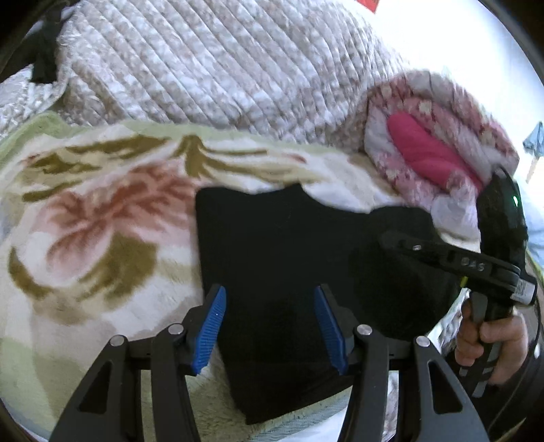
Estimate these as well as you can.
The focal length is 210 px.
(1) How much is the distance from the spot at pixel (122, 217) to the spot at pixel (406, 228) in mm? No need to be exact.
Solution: About 341 millimetres.
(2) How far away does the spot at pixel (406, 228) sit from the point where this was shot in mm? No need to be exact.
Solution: About 248 millimetres from the camera.
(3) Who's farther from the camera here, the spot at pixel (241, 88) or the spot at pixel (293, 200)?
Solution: The spot at pixel (241, 88) is farther.
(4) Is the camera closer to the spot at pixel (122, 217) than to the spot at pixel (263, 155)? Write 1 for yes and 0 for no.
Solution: 1
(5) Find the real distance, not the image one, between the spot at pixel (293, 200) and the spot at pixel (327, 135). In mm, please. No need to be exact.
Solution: 409 millimetres
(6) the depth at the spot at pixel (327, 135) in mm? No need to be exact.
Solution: 530 millimetres from the camera.
